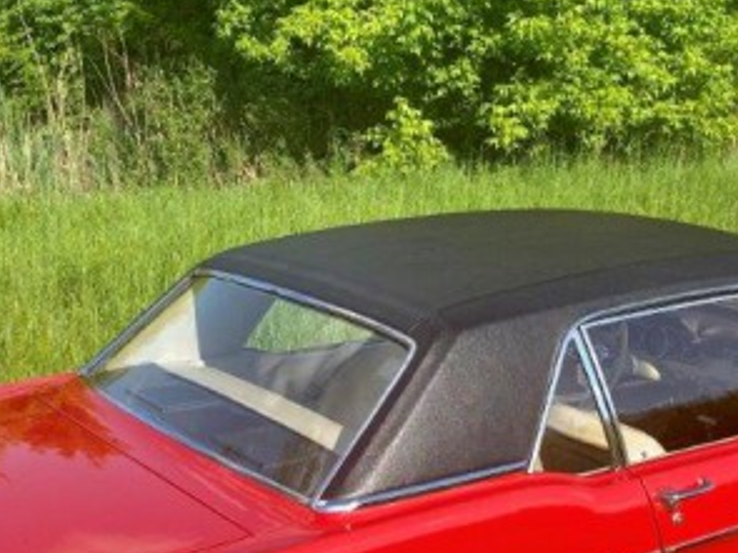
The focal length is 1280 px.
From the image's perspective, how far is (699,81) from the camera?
13293mm

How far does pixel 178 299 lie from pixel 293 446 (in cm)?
97

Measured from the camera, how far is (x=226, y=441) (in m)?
3.25

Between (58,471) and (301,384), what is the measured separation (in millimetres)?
635

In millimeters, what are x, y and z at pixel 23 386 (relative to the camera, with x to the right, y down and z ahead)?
(-1057, 342, 4010)

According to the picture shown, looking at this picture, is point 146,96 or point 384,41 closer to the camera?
point 384,41

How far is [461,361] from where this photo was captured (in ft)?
10.1

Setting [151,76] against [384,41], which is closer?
[384,41]

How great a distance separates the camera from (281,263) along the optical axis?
371 centimetres

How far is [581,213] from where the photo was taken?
14.1 ft

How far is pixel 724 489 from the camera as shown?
3.28 m

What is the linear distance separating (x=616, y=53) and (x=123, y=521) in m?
10.8

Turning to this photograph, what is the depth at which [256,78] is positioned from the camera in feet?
58.1

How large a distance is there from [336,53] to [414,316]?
431 inches

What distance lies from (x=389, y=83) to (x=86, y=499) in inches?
472

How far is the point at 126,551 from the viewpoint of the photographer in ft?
9.06

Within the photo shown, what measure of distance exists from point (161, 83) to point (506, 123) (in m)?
5.72

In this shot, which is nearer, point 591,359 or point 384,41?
point 591,359

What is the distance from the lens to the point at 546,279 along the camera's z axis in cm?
337

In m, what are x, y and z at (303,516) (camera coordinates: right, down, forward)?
(-0.14, 0.54, 2.86)

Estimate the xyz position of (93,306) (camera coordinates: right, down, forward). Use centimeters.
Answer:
(-148, 17, 706)

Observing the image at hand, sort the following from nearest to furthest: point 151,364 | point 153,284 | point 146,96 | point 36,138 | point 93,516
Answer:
point 93,516
point 151,364
point 153,284
point 36,138
point 146,96

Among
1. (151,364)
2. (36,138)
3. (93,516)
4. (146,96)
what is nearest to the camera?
(93,516)
